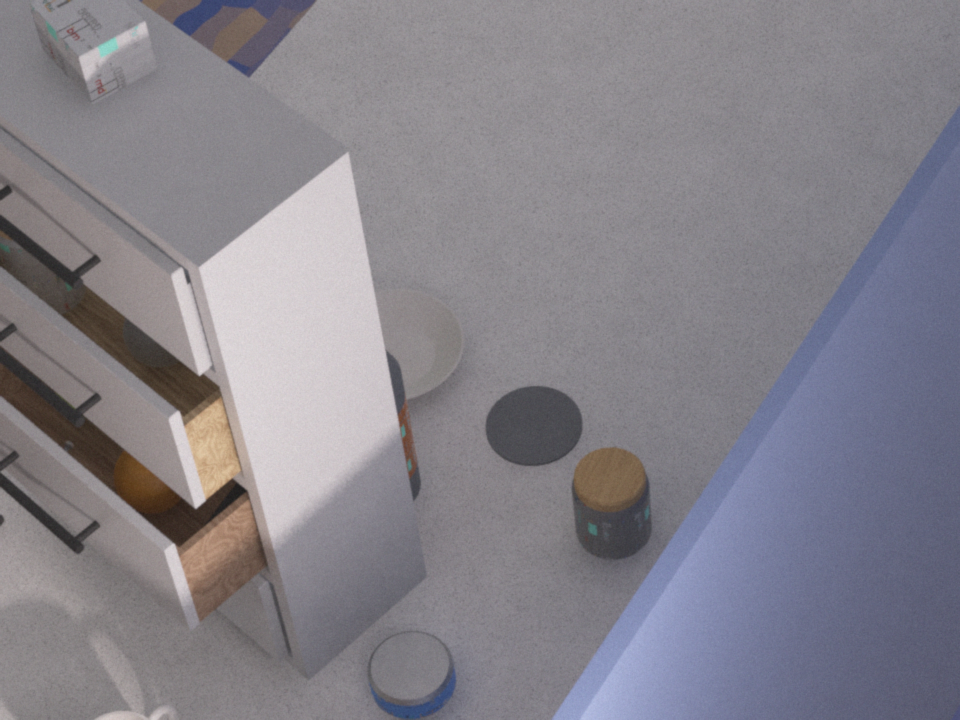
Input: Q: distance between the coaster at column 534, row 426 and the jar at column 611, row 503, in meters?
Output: Around 0.21 m.
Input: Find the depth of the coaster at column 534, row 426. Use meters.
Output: Around 2.74 m.
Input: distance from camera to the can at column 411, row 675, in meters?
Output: Around 2.53 m.
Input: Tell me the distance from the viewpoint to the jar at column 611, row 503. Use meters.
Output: Around 2.55 m.
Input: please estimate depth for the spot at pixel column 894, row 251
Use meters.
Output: Around 2.41 m.
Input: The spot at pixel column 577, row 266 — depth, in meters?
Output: Around 2.88 m.
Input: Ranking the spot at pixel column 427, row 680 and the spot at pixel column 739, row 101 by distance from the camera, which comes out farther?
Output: The spot at pixel column 739, row 101.
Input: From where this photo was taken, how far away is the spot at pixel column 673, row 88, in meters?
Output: Around 3.03 m.
